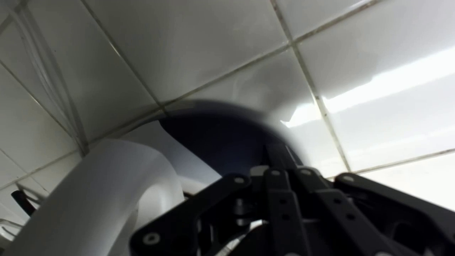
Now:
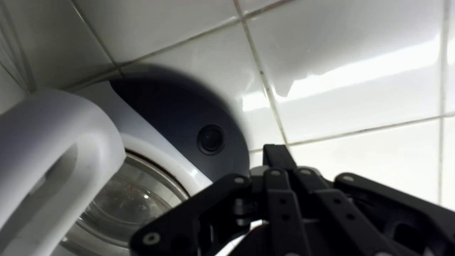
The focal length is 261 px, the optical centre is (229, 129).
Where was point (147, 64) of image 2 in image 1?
[192, 100]
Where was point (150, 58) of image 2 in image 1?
[195, 94]
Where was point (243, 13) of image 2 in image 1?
[293, 37]
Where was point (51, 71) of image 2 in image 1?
[97, 116]
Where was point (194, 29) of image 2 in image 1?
[240, 60]
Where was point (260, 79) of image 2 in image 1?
[315, 104]
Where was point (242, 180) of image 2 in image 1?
on the gripper
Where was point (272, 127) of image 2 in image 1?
[331, 154]
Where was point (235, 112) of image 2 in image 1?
[288, 141]
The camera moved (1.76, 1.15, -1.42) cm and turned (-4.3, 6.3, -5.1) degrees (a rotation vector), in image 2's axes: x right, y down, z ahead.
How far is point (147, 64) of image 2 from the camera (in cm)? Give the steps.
Same point in image 1: (192, 100)
Lens distortion: small
Corrected for the turn = (192, 100) rotated by (4.3, -6.3, 5.1) degrees = (165, 75)
Shift in x = 165 - 147 = 18 px
Pixels from centre = 165 - 229 = -64 px
Depth = (focal length × move right - pixels from centre × move ahead) / shift = (261 × 1.76 - (-64) × (-1.42)) / 18 = (459.36 - 90.88) / 18 = 368.48 / 18 = 20.5 cm
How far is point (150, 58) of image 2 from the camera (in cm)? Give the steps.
Same point in image 1: (195, 94)
Lens distortion: small
Corrected for the turn = (195, 94) rotated by (4.3, -6.3, 5.1) degrees = (169, 69)
Shift in x = 169 - 150 = 19 px
Pixels from centre = 169 - 229 = -60 px
Depth = (focal length × move right - pixels from centre × move ahead) / shift = (261 × 1.76 - (-60) × (-1.42)) / 19 = (459.36 - 85.2) / 19 = 374.16 / 19 = 19.7 cm
